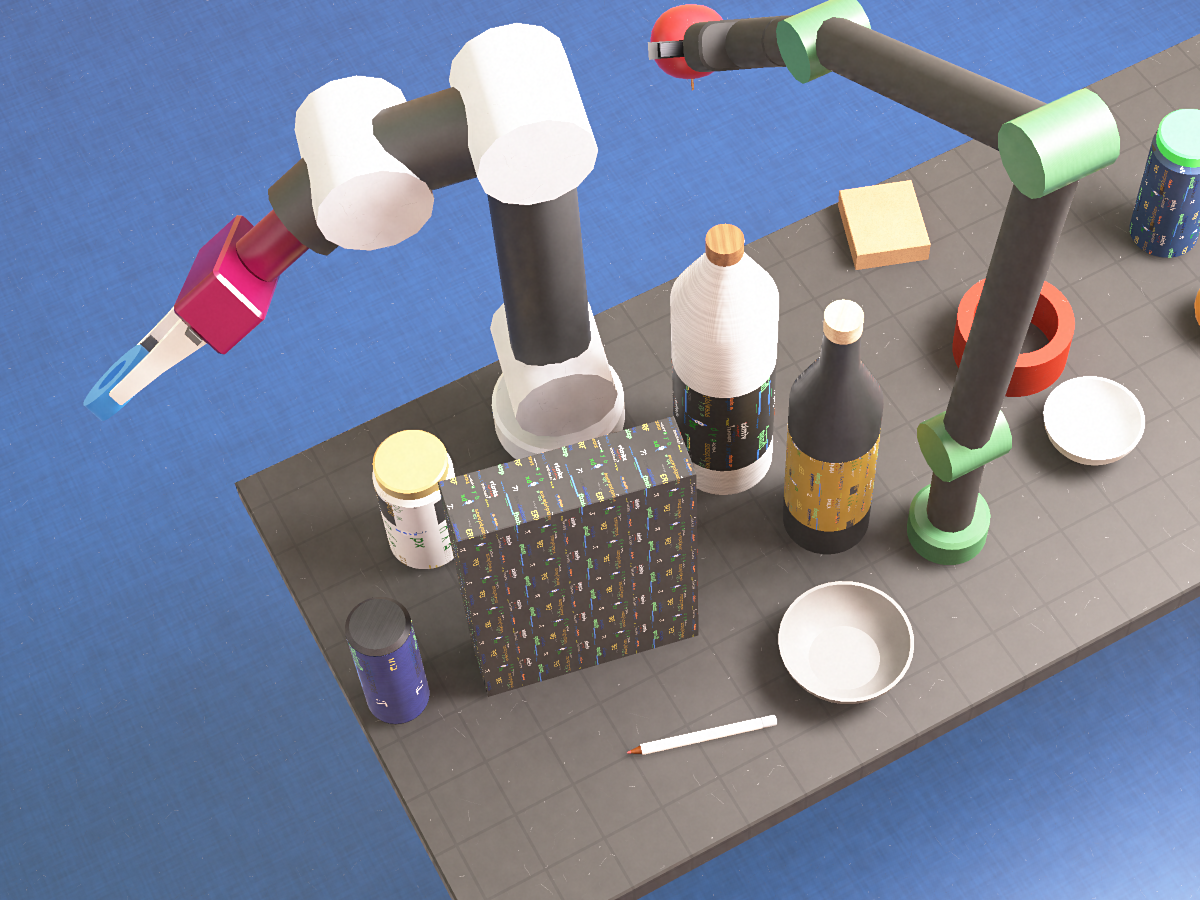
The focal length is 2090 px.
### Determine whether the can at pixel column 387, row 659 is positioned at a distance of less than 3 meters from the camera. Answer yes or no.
yes

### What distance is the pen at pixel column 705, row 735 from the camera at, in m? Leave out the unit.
1.73

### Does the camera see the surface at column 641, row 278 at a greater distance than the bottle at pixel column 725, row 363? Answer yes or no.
yes

